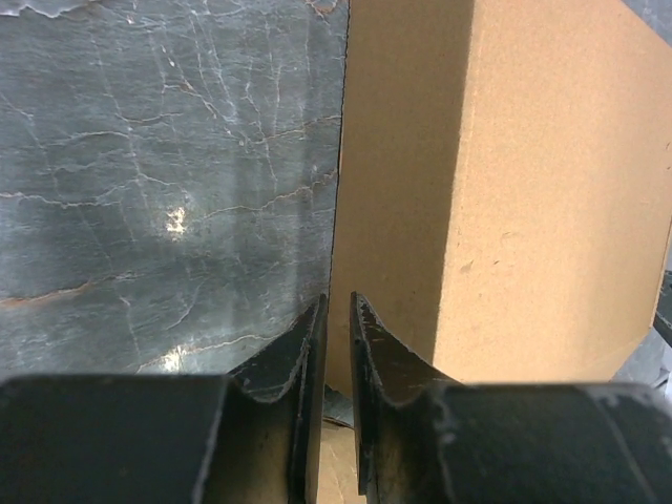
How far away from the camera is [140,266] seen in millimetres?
132

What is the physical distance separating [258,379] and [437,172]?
0.09 metres

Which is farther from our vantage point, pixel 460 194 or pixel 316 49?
pixel 316 49

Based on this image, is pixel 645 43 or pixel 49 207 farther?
pixel 645 43

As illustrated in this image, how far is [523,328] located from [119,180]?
16.5 cm

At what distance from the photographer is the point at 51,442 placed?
1.20 inches

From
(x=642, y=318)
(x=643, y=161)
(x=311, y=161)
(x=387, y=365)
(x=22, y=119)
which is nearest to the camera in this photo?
(x=387, y=365)

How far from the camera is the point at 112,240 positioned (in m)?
0.13

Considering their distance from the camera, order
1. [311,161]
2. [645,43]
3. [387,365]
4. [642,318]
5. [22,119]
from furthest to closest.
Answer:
[642,318] → [645,43] → [311,161] → [22,119] → [387,365]

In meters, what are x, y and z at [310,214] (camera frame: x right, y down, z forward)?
(-0.013, -0.016, 0.170)

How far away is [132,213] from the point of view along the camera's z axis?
0.13 metres

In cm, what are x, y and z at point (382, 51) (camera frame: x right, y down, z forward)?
(1.5, -7.4, 15.0)

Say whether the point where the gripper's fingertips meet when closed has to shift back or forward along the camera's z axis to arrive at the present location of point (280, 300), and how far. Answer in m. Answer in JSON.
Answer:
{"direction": "forward", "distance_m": 0.019}

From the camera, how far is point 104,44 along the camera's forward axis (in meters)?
0.12

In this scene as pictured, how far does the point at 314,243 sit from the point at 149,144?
0.240ft

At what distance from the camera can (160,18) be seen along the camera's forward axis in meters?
0.12

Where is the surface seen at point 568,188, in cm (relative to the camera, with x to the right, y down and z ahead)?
(10.0, -2.9, 18.0)

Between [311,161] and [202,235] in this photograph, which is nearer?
[202,235]

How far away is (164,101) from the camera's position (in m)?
0.13

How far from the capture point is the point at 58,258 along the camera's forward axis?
0.386 feet

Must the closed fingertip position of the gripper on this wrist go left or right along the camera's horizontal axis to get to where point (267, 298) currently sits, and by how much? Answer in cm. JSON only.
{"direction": "left", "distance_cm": 2.8}

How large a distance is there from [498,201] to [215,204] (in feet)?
0.33

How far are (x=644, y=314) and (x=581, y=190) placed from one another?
0.17m

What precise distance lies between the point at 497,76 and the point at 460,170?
3.4 centimetres

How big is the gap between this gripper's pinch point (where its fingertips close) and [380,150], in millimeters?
59

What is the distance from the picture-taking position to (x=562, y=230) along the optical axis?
7.24 inches

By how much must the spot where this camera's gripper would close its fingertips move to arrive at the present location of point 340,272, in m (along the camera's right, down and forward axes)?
(0.001, -0.010, 0.027)
